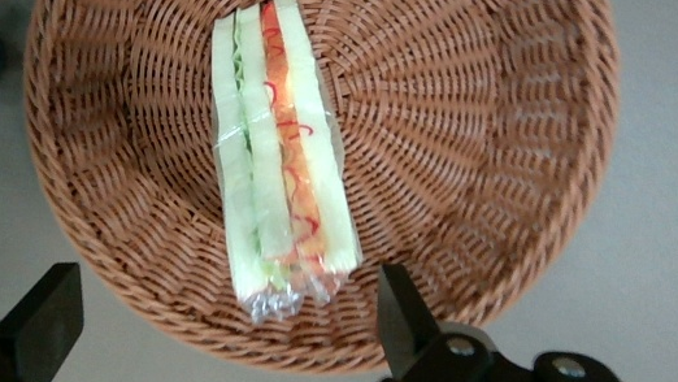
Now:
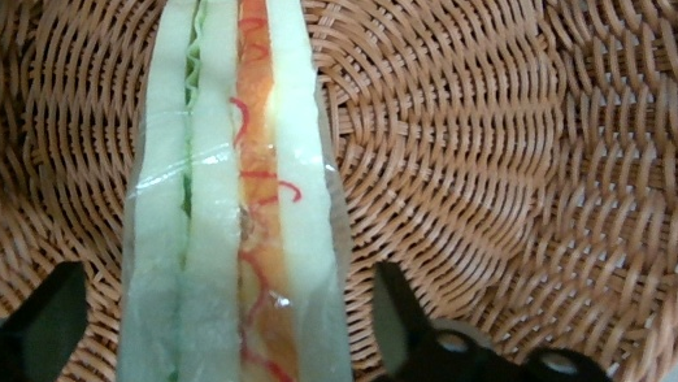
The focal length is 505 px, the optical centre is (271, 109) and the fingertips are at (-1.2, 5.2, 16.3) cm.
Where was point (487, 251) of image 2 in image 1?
[461, 163]
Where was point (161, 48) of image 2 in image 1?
[216, 57]
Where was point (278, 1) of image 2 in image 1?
[285, 16]
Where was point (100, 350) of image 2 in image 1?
[204, 265]
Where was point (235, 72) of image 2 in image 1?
[265, 65]
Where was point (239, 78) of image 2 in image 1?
[268, 69]
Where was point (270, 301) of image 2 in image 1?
[302, 186]
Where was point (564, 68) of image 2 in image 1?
[495, 25]
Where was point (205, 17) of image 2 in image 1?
[241, 33]
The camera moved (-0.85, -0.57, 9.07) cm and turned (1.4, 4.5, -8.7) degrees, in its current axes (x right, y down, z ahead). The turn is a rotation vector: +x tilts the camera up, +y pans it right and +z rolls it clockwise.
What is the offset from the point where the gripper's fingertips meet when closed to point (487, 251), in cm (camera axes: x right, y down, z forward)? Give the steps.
In image 1: (461, 163)
Lens distortion: small
Without the rotation = (461, 163) rotated by (-1.4, -4.5, 8.7) degrees = (407, 199)
Disparity in x = 407 - 487 = -80 px
Pixels from centre = 407 - 271 = 136 px
Depth = (focal length × move right - pixels from centre × move ahead) / disparity = (505 × (-0.85) - 136 × 9.07) / (-80) = (-429.25 - 1233.52) / (-80) = -1662.77 / (-80) = 20.8 cm
Right of the camera = (x - centre x) × depth / focal length = (487 - 271) × 20.8 / 505 = 8.9 cm
Down from the camera = (y - centre y) × depth / focal length = (251 - 109) × 20.8 / 505 = 5.8 cm
From the fingertips = (right, down, depth) - fingertips = (8.9, 5.8, 20.8) - (-1.2, 5.2, 16.3) = (10.1, 0.6, 4.5) cm
Between the fingers? no
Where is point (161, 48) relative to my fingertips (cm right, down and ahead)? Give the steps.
In image 1: (216, 57)
Lens distortion: small
Without the rotation = (216, 57) rotated by (-1.4, -4.5, 8.7) degrees = (183, 58)
Disparity in x = 183 - 161 = 22 px
Pixels from centre = 183 - 271 = -88 px
Depth = (focal length × move right - pixels from centre × move ahead) / disparity = (505 × (-0.85) - (-88) × 9.07) / 22 = (-429.25 - (-798.16)) / 22 = 368.91 / 22 = 16.8 cm
Right of the camera = (x - centre x) × depth / focal length = (161 - 271) × 16.8 / 505 = -3.7 cm
Down from the camera = (y - centre y) × depth / focal length = (48 - 109) × 16.8 / 505 = -2.0 cm
From the fingertips = (right, down, depth) - fingertips = (-3.7, -2.0, 16.8) - (-1.2, 5.2, 16.3) = (-2.5, -7.2, 0.5) cm
Between the fingers? no
